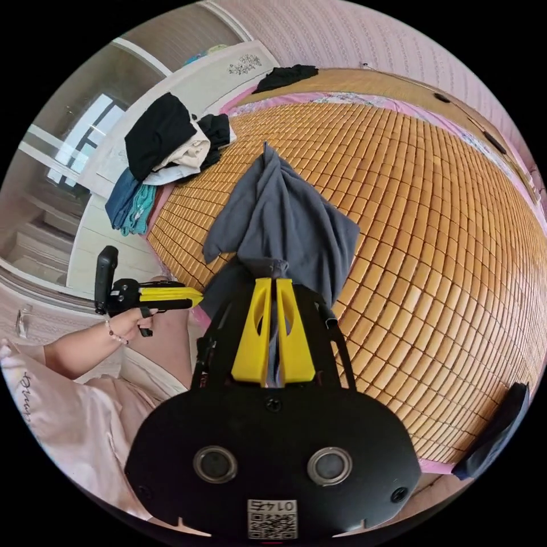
proximity winner pixel (198, 248) vs pixel (335, 165): pixel (335, 165)
range pixel (223, 189) to pixel (198, 248): 18.6cm
farthest of pixel (223, 189) and pixel (363, 207): pixel (223, 189)
